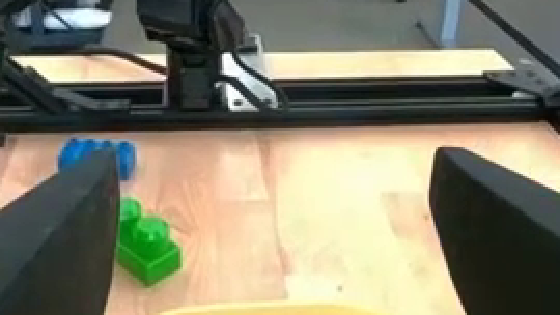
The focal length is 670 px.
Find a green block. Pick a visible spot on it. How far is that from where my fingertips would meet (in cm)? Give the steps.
Where the fingertips would meet: pixel (275, 172), depth ≈ 10.9 cm
Green block: pixel (146, 249), depth ≈ 46.7 cm
Forward = object depth - fingertip depth = 46.7 - 10.9 = 35.8 cm
Right of the fingertips ≈ -5.5 cm
Down from the fingertips ≈ 11.5 cm
Straight-line distance = √(forward² + right² + down²) = √(35.8² + (-5.5)² + 11.5²) = 38.0 cm
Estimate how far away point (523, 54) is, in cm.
283.8
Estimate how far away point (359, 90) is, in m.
0.71
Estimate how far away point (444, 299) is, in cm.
45.6
